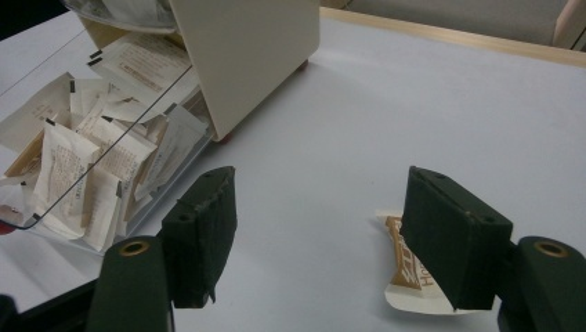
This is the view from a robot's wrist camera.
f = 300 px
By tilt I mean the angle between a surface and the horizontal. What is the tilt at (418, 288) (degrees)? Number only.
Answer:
5
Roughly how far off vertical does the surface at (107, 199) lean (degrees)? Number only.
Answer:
49
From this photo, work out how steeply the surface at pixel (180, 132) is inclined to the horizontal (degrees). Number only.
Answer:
86
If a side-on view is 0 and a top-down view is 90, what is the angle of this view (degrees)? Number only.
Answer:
50
